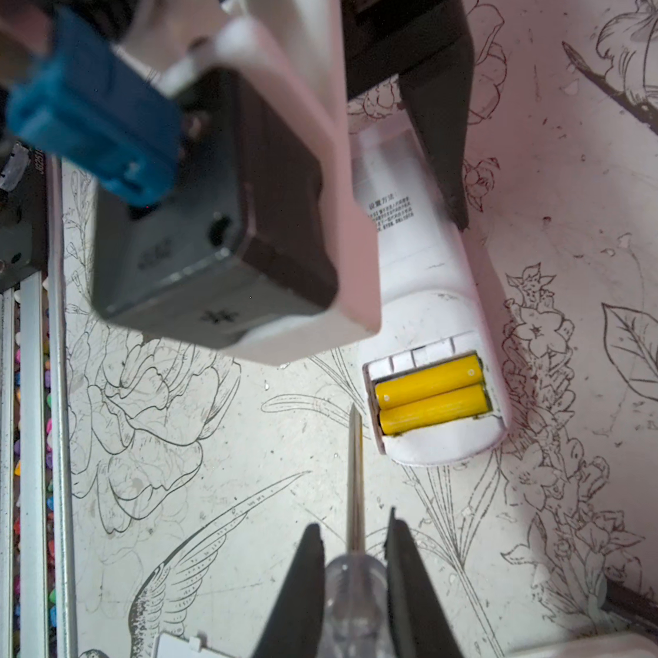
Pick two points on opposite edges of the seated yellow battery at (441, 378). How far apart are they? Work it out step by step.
Actual span ≈ 4.3 cm
Edges: (376, 397), (481, 367)
Apparent span = √((481 - 376)² + (397 - 367)²) = 109 px
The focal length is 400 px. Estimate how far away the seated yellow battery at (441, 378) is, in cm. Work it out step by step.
Depth = focal length × actual span / apparent span = 400 × 4.3 / 109 = 15.8 cm
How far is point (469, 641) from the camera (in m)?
0.149
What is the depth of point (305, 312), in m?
0.067
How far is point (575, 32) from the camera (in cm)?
18.4
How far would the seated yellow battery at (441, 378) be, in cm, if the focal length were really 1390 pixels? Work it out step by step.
Depth = focal length × actual span / apparent span = 1390 × 4.3 / 109 = 54.8 cm
